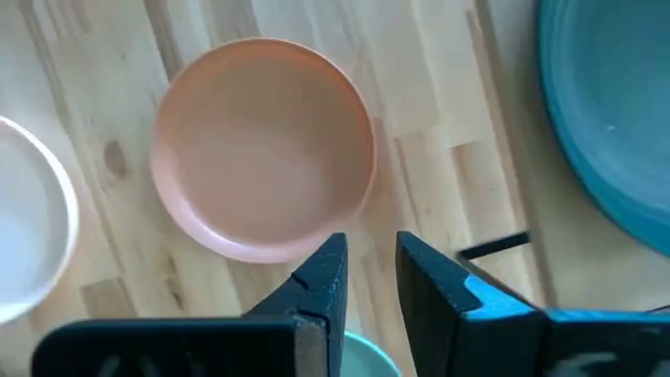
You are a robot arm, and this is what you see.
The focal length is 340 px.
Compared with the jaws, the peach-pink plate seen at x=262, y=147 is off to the left.
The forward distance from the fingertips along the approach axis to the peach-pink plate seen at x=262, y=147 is 19.9 centimeters.
